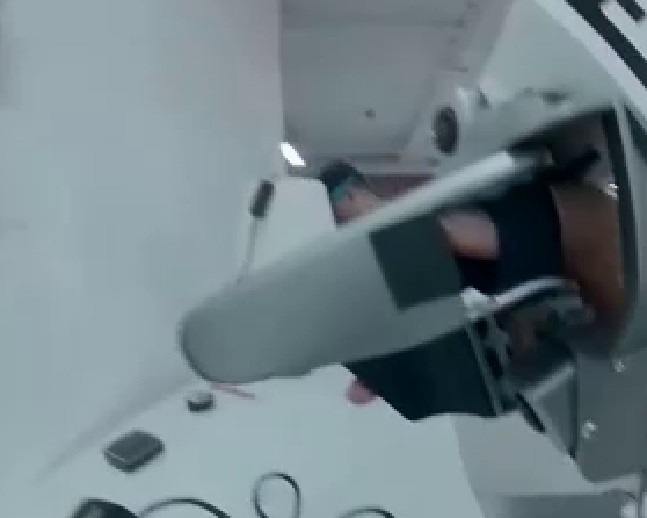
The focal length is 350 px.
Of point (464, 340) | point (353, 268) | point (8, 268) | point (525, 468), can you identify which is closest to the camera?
point (353, 268)

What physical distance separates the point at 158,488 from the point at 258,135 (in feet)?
4.967

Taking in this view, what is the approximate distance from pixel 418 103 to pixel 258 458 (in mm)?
3827

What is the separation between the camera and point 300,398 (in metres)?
0.552

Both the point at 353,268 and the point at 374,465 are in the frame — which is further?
the point at 374,465

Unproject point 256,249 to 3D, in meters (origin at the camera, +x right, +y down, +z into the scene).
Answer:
(-0.111, -0.017, 0.587)

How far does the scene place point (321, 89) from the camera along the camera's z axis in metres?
3.331

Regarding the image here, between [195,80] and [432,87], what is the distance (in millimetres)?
2914

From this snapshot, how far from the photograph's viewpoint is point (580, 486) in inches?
43.39

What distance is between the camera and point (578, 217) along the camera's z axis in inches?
4.55

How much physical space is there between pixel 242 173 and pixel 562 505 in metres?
1.800

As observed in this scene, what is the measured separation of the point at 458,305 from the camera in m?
0.100

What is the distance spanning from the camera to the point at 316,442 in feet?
1.375

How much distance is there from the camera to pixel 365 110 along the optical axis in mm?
3760

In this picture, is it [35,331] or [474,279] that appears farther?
[35,331]

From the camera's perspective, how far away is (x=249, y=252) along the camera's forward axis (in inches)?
23.35

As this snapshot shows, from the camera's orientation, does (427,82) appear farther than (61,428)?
Yes

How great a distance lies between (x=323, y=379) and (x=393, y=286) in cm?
57.4

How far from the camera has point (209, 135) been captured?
103.4 centimetres

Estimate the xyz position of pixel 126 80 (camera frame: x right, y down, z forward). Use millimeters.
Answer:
(-357, -357, 618)

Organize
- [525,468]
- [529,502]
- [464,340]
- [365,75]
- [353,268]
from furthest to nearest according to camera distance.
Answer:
[365,75], [525,468], [529,502], [464,340], [353,268]

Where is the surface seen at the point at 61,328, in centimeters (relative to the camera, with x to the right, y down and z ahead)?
(-36.4, 7.5, 41.3)

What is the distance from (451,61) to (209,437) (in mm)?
3301
